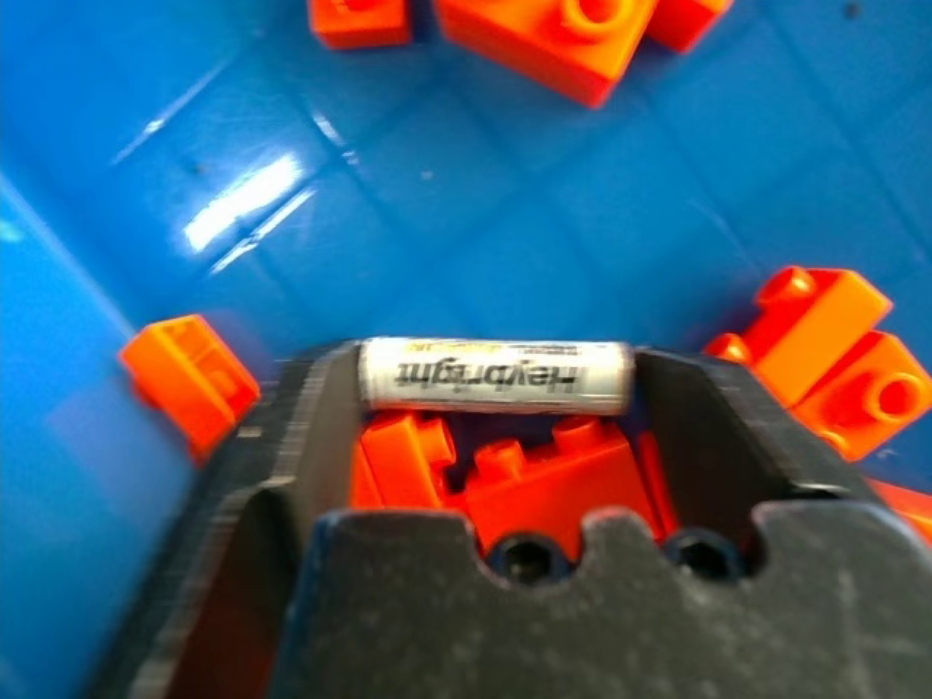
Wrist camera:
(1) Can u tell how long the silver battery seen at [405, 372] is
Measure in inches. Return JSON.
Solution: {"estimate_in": 1.9}
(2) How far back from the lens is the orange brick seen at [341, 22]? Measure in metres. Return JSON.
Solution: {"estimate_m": 0.099}
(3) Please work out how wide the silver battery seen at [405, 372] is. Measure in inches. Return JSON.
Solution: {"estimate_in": 0.5}
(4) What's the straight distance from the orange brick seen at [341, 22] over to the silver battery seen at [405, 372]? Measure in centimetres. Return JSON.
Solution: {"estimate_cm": 6.2}
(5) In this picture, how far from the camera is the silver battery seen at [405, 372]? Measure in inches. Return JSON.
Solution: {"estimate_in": 4.1}
